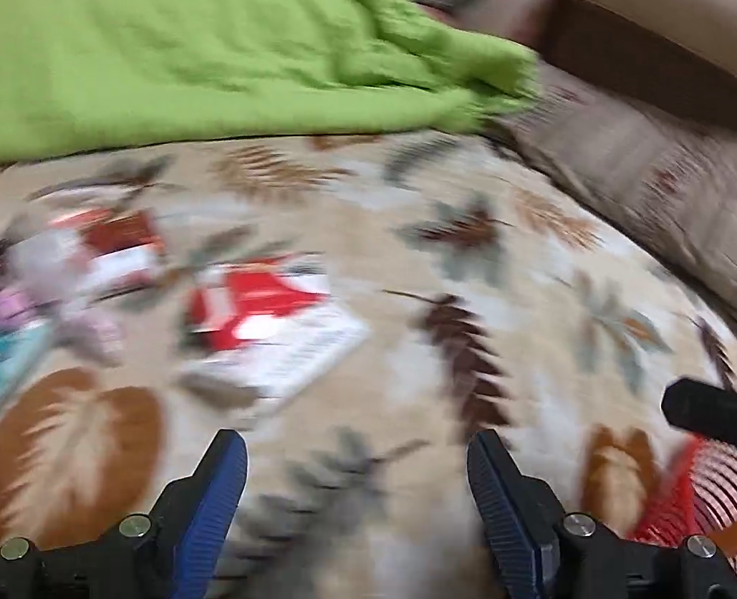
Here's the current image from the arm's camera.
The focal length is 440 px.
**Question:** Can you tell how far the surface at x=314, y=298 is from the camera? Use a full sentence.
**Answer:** The surface at x=314, y=298 has a depth from the camera of 297 millimeters.

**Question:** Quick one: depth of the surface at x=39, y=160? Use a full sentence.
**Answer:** The photo places the surface at x=39, y=160 at a depth of 407 millimeters.

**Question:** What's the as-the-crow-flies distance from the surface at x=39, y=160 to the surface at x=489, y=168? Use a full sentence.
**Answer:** The segment joining the surface at x=39, y=160 and the surface at x=489, y=168 has a length of 602 millimeters.

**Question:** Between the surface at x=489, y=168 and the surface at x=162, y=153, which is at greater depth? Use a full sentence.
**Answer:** Comparing the surface at x=489, y=168 with the surface at x=162, y=153, the object at greater depth is the surface at x=489, y=168.

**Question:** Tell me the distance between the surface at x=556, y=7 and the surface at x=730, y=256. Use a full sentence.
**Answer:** A straight line from the surface at x=556, y=7 to the surface at x=730, y=256 would be 699 millimeters long.

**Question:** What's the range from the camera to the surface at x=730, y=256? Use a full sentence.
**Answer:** As far as I can tell, the surface at x=730, y=256 is 443 millimeters from the camera.

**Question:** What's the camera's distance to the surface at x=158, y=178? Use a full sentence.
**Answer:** The camera depth at the surface at x=158, y=178 is 415 millimeters.

